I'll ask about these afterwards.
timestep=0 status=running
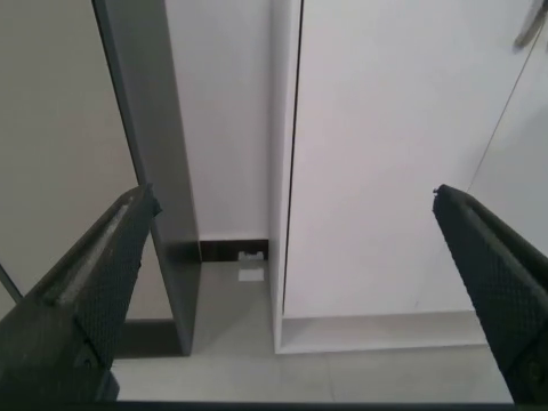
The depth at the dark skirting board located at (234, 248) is 0.886 meters.
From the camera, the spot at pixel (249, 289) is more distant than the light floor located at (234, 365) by 0.101 meters.
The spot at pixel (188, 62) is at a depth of 0.626 meters.
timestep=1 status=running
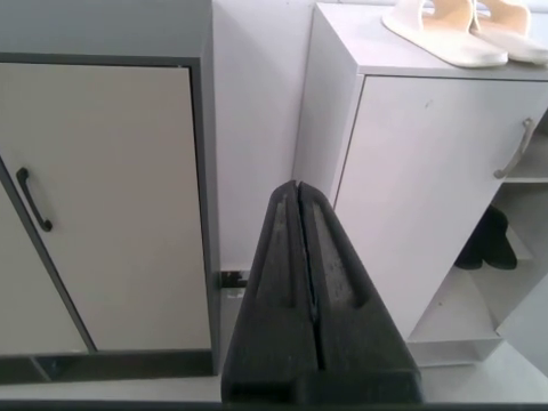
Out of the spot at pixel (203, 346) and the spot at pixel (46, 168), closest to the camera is the spot at pixel (46, 168).
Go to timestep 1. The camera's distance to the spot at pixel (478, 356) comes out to 0.954 meters.
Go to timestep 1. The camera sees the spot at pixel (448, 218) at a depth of 0.631 meters.
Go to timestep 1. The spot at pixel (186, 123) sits 0.484 meters from the camera.
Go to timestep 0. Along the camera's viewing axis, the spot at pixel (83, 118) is 0.416 meters out.
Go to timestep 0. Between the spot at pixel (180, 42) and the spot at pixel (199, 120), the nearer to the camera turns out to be the spot at pixel (180, 42).
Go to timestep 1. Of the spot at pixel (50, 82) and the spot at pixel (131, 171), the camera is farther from the spot at pixel (131, 171).
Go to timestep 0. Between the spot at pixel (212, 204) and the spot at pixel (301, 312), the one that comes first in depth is the spot at pixel (301, 312).
